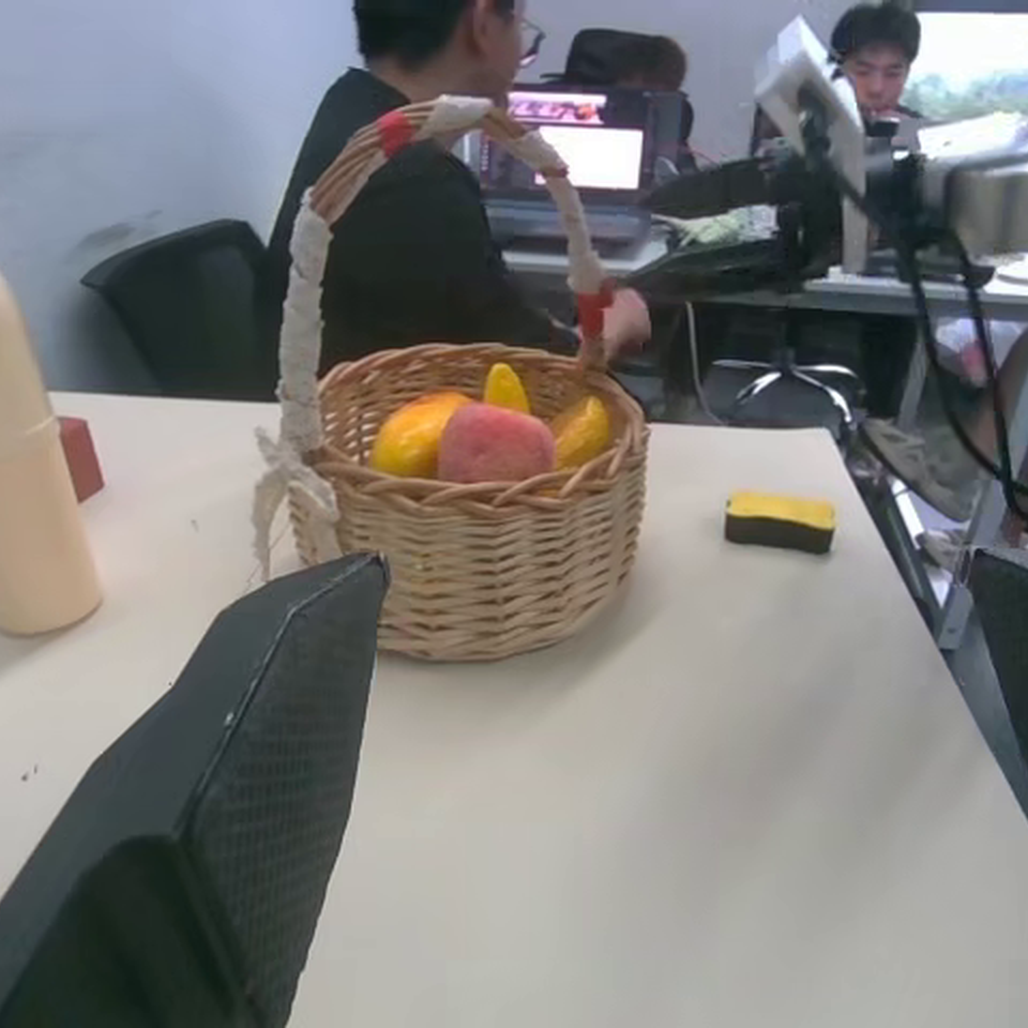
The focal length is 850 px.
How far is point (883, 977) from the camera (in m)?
0.302
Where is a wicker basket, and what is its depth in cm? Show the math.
Pixel: (504, 568)
Endpoints: (434, 659), (488, 105)
Size in the image = √((488 - 434)² + (659 - 105)²) = 557 px
Actual size ≈ 25.6 cm
Distance from the camera = focal length · actual size / size in the image = 850 · 25.6 / 557 = 39.1 cm
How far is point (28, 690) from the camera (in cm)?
43.2
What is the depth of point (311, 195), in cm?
33.5
